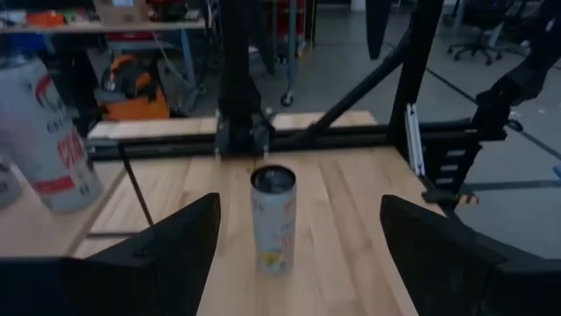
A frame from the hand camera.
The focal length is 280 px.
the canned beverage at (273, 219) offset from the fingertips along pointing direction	0.196 m
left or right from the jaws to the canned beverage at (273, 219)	Left
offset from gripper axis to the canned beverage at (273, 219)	0.021 m to the left; 0.124 m down
